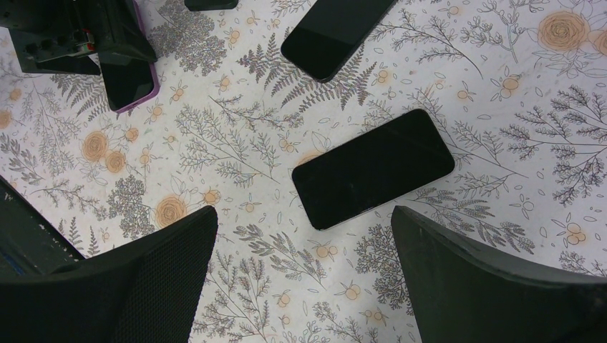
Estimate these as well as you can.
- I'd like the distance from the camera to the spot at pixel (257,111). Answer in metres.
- 0.34 m
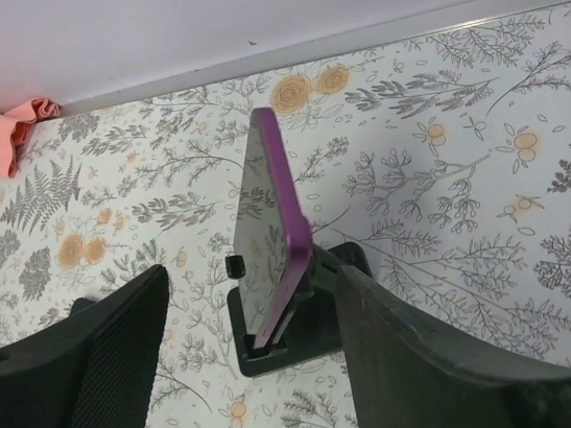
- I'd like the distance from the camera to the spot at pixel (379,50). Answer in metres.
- 0.38 m
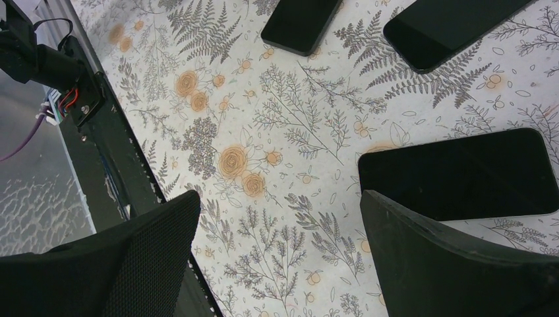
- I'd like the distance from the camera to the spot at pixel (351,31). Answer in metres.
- 0.32 m
